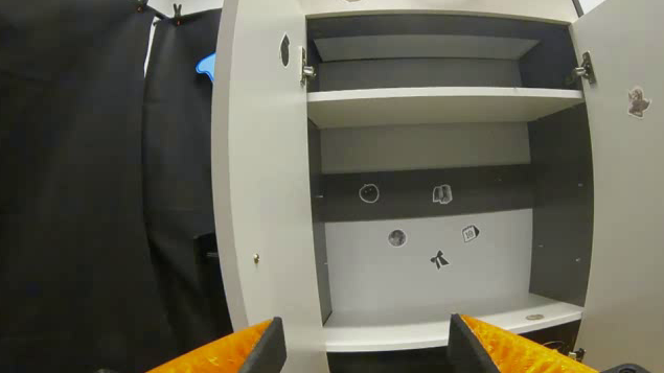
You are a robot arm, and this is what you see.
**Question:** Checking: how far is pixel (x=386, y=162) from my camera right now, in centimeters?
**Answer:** 64.4 centimeters

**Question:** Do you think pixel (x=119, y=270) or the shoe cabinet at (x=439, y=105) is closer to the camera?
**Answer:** the shoe cabinet at (x=439, y=105)

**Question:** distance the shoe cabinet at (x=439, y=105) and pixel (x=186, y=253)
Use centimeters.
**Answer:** 79.5 centimeters

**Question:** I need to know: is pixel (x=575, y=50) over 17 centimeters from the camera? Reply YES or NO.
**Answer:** YES

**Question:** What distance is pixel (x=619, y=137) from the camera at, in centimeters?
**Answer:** 31.5 centimeters

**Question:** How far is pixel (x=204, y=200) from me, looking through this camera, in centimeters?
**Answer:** 88.0 centimeters

